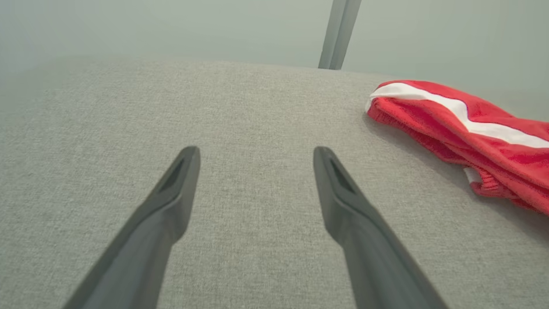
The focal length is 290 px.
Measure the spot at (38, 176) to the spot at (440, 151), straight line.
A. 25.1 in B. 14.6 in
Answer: B.
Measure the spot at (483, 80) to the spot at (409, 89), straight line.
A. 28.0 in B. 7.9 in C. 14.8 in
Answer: A.
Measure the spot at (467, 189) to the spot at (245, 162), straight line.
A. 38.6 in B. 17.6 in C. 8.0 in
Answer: C.
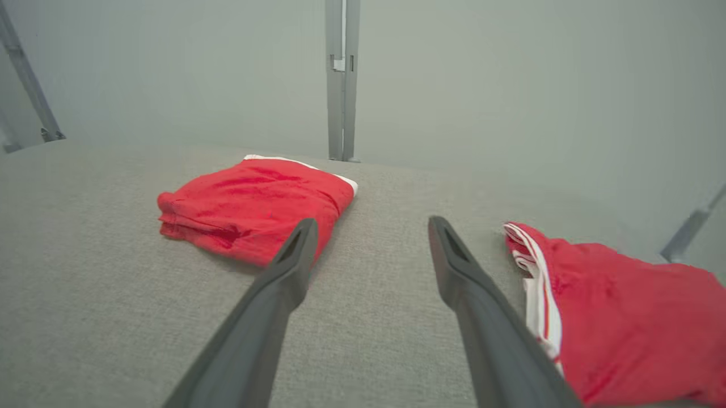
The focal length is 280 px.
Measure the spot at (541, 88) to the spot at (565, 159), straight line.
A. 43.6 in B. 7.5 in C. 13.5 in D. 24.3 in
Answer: B.
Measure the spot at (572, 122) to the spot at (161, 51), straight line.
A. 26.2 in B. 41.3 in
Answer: B.
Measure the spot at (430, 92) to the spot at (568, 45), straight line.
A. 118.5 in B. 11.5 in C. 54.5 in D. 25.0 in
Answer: B.
